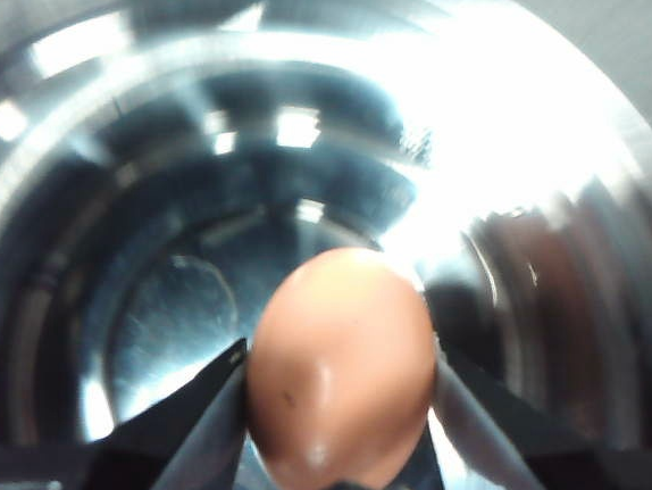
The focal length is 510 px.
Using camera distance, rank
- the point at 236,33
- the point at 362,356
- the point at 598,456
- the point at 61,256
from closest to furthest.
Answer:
the point at 598,456, the point at 362,356, the point at 236,33, the point at 61,256

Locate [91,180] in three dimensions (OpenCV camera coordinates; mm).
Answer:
(-78, -22, 175)

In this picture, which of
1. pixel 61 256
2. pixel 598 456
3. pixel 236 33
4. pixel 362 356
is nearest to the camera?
pixel 598 456

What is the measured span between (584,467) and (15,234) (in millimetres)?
166

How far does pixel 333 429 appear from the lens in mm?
95

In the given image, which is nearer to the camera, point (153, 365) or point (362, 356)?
point (362, 356)

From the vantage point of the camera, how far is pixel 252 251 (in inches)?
7.73

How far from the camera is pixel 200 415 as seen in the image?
90 mm

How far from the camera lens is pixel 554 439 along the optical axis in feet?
0.272

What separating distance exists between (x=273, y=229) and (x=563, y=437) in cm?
13.4

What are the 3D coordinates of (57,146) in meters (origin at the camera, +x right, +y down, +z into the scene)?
(-0.085, -0.031, 0.165)

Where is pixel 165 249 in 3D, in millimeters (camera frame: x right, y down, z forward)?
(-61, 2, 198)

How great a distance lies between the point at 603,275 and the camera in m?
0.145

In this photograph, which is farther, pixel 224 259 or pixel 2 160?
pixel 224 259

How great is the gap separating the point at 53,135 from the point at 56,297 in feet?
0.177

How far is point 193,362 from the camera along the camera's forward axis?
19.2cm

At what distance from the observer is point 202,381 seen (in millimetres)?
103

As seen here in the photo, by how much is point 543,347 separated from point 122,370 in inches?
5.84

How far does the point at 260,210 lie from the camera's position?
19.8 cm

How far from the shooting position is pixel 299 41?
0.156 metres

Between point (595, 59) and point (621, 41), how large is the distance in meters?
0.018

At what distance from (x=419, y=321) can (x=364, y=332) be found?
1.6 cm

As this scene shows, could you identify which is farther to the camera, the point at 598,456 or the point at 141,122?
the point at 141,122
